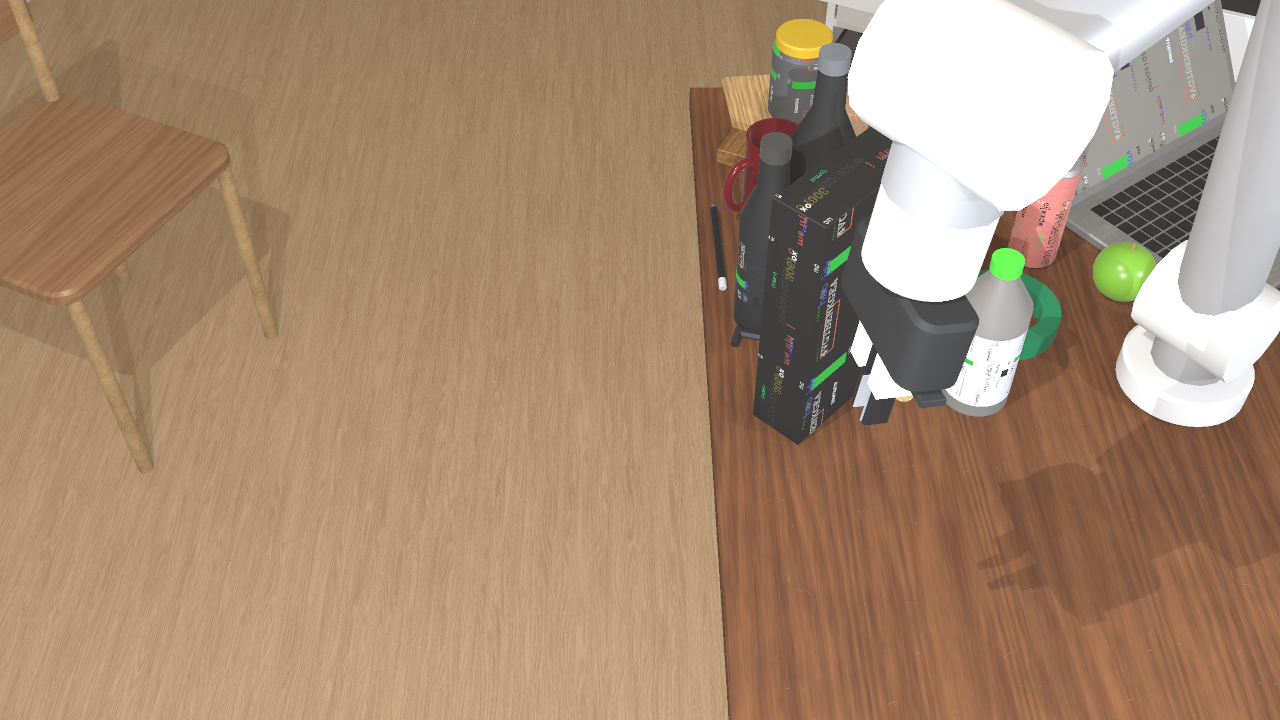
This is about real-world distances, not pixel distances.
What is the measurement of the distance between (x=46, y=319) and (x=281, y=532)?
789mm

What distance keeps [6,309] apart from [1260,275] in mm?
2412

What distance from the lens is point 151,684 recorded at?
83.75 inches

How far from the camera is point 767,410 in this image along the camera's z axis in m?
1.299

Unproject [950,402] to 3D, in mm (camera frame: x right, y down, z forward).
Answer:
(311, 43, 1325)

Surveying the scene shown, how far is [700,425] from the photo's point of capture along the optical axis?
250.0 centimetres

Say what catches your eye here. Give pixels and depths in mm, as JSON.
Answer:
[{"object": "bottle", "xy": [994, 337], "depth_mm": 1239}]

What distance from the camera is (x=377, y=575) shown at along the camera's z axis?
2270mm

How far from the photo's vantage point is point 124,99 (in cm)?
322.4

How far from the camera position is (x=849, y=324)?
1234mm

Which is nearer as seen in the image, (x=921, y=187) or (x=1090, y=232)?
(x=921, y=187)

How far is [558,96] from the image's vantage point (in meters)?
3.227

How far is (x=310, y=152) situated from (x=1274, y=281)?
7.317 feet

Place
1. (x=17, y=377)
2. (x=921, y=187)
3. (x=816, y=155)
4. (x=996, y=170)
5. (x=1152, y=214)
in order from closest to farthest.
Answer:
(x=996, y=170)
(x=921, y=187)
(x=816, y=155)
(x=1152, y=214)
(x=17, y=377)

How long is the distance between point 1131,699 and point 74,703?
166.9 centimetres

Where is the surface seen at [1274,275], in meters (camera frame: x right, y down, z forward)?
(0.692, -0.092, 1.443)

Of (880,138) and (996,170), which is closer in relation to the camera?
(996,170)

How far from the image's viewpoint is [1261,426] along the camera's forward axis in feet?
4.297
